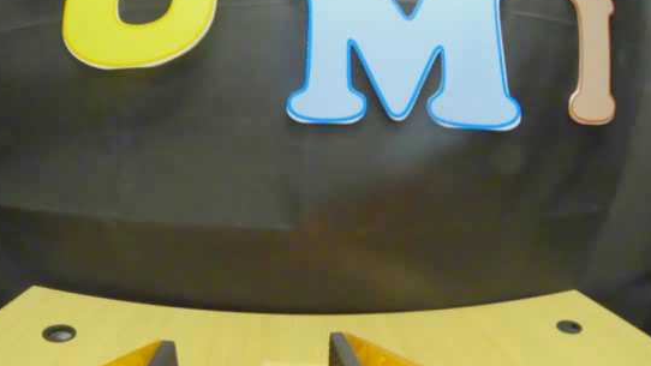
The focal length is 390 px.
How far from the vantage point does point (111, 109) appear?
0.566m

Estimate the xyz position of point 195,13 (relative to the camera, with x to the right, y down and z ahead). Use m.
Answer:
(-0.211, -0.332, 0.570)

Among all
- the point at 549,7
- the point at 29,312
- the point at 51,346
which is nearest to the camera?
the point at 51,346

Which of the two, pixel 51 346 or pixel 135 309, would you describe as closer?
pixel 51 346

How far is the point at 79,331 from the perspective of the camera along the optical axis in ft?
1.577

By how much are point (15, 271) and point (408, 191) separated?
2.626ft

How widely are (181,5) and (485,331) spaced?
823 millimetres

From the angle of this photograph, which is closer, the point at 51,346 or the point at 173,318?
the point at 51,346

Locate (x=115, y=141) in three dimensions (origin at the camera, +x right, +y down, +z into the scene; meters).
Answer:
(-0.351, -0.081, 0.574)

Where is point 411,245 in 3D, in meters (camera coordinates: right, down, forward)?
(0.152, 0.122, 0.652)

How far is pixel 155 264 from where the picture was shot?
610mm

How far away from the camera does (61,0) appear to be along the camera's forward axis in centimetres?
53.1

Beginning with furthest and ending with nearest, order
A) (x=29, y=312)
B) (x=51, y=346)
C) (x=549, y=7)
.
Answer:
1. (x=549, y=7)
2. (x=29, y=312)
3. (x=51, y=346)

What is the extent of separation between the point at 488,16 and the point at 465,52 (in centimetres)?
10.2

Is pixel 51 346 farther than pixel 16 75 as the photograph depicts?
No

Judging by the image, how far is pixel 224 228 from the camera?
1.999 feet

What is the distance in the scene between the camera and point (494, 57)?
1.980ft

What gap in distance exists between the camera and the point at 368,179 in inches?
24.50

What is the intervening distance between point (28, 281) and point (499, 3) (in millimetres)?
1120

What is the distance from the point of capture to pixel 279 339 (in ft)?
1.823

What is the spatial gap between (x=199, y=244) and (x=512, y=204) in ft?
1.850

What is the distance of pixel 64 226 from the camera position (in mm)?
582

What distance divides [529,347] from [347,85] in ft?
1.869
